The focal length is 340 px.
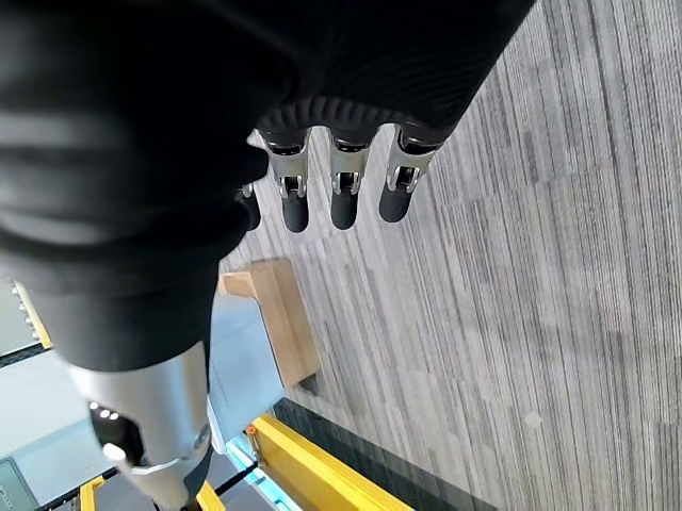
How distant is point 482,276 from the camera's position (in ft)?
1.981

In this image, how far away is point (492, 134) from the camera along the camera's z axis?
1.640 ft

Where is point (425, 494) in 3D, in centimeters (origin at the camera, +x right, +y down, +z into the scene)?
(29.7, 65.8, 99.5)

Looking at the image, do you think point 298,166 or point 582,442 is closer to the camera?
point 298,166

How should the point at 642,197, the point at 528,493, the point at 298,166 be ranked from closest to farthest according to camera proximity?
the point at 298,166, the point at 642,197, the point at 528,493

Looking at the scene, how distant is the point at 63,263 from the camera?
49 mm

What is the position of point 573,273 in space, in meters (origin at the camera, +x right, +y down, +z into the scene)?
(0.367, 0.002, 0.498)

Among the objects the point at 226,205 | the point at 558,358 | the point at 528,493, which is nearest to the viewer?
the point at 226,205

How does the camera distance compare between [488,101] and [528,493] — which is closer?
[488,101]

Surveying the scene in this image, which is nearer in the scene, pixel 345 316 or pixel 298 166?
pixel 298 166

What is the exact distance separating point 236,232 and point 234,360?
3.218ft

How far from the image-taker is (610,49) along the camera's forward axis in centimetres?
38.3

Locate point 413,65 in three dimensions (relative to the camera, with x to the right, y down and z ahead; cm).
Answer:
(1.8, -4.2, 6.9)

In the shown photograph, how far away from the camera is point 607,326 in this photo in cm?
49.1

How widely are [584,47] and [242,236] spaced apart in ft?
1.746

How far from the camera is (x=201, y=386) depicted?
0.240 feet

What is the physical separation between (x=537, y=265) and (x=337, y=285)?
0.497 metres

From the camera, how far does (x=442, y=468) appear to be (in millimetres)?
890

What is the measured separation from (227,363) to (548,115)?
903 mm

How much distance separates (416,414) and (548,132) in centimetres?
71.2

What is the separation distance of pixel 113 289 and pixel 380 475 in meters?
1.304

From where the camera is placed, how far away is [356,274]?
0.848 metres

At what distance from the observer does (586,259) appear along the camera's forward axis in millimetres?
479
